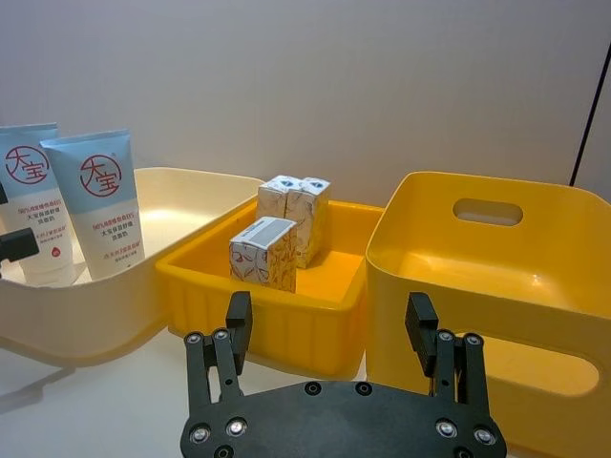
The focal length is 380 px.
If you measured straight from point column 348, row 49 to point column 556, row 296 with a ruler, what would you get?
38.3 centimetres.

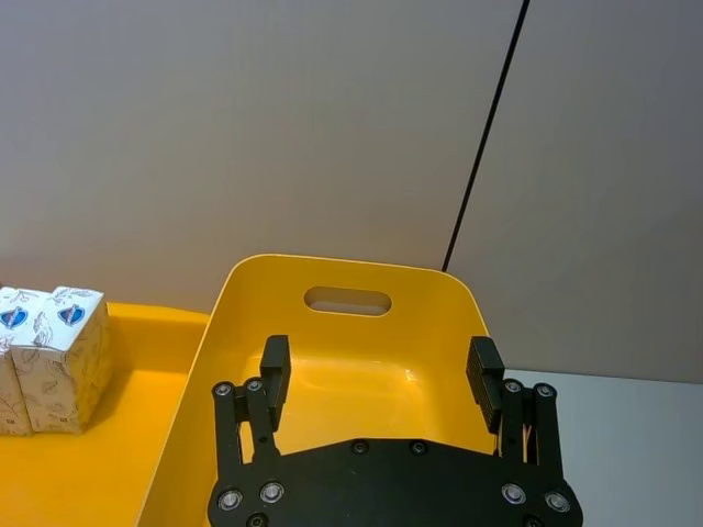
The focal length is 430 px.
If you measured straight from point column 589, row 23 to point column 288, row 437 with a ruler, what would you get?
37.6 centimetres.

